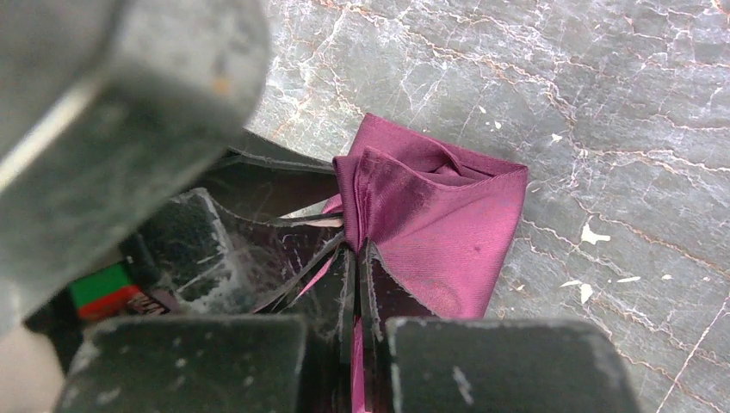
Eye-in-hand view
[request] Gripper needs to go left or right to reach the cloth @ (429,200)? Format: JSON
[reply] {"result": "right"}
